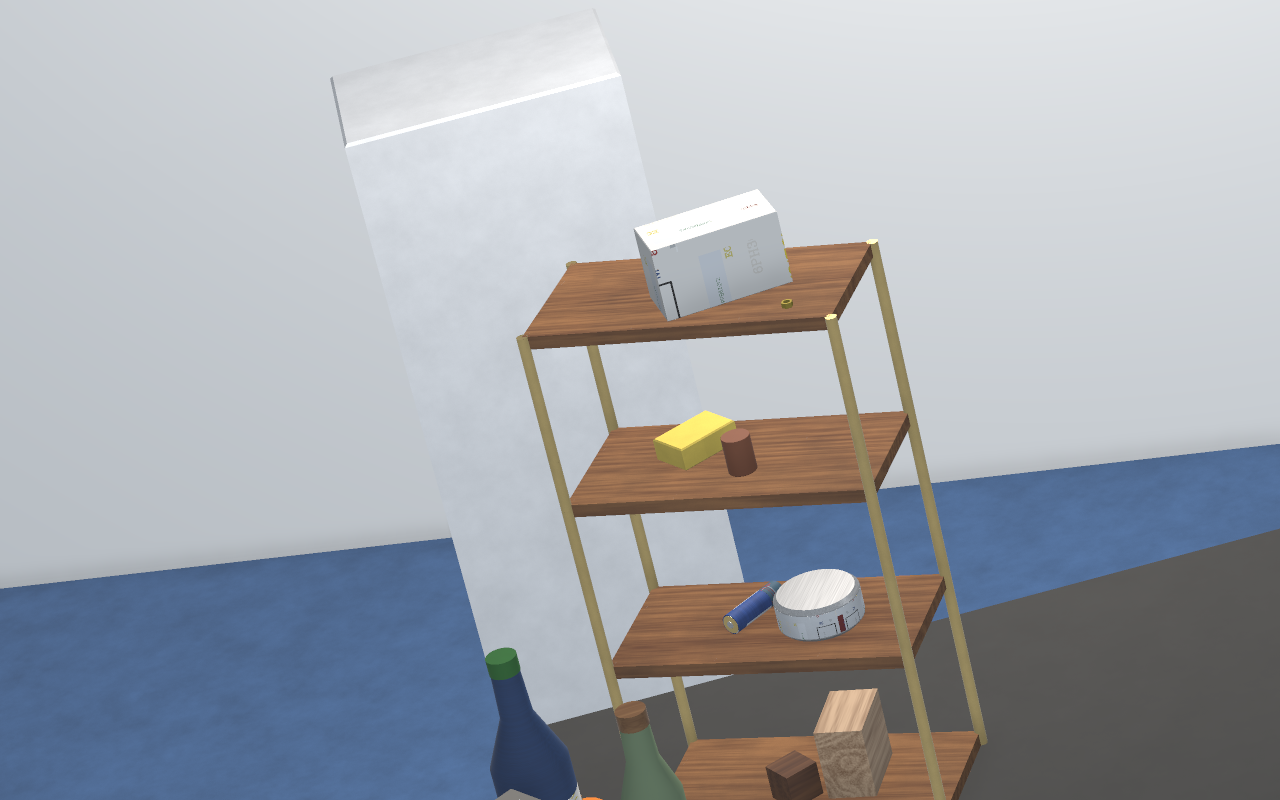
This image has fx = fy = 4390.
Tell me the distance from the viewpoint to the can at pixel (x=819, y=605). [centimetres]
Roughly 417 cm from the viewpoint.
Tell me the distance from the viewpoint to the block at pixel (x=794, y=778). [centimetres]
Roughly 426 cm from the viewpoint.
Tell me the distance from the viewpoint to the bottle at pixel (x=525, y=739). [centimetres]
Roughly 409 cm from the viewpoint.
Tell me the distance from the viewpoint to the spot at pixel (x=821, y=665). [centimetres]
Roughly 416 cm from the viewpoint.
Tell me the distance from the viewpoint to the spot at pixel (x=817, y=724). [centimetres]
Roughly 426 cm from the viewpoint.
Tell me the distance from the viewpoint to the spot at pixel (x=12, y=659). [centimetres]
Roughly 678 cm from the viewpoint.
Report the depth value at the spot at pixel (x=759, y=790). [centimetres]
Approximately 432 cm.
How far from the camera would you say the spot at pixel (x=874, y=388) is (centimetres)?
Roughly 656 cm.
